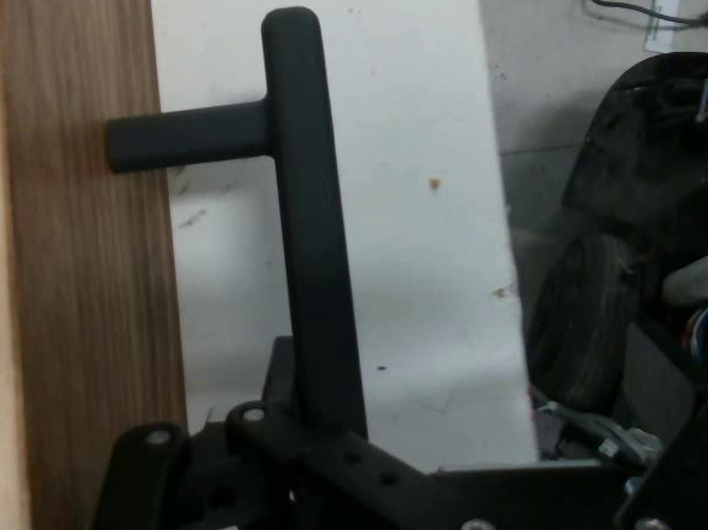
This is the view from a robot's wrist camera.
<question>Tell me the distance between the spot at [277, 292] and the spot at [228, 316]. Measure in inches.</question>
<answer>0.7</answer>
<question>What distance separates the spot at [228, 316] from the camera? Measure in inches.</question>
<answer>9.4</answer>
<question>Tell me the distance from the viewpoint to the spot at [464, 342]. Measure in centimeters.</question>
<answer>23.4</answer>
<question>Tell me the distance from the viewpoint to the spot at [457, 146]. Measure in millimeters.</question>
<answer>243</answer>
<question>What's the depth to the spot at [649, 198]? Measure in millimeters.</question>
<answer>647</answer>
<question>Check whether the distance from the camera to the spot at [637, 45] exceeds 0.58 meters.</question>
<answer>Yes</answer>
